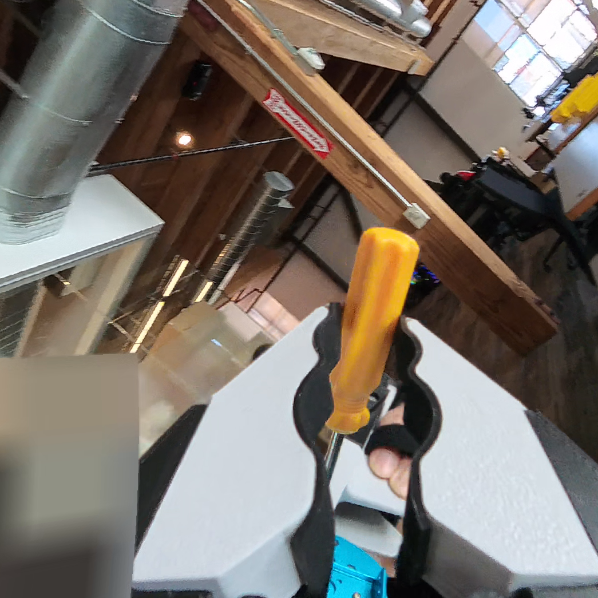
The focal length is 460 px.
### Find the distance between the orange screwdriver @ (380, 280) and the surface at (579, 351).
2.469 m

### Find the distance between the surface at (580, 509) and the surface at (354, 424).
0.092 m

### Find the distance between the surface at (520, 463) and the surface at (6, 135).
2.838 m

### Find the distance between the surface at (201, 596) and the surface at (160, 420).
2.761 m

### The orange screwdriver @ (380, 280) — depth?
0.133 m

